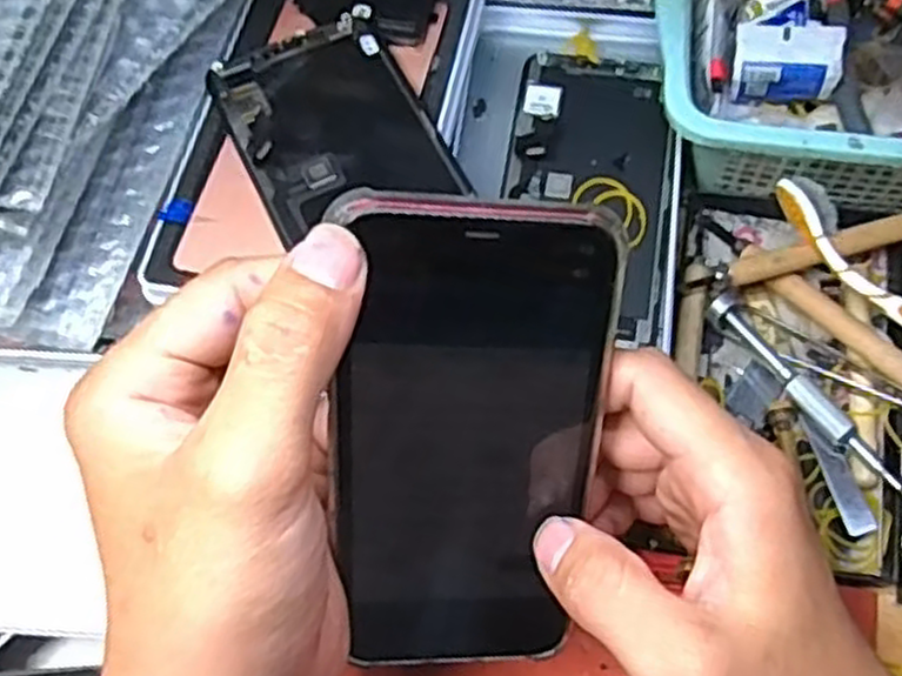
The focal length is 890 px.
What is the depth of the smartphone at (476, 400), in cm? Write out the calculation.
Edges: (476, 198), (476, 660)
True size across the line of sight ≈ 13.3 cm
Apparent size = 660 − 198 = 462 px
Distance = focal length × true size / apparent size = 890 × 13.3 / 462 = 25.6 cm
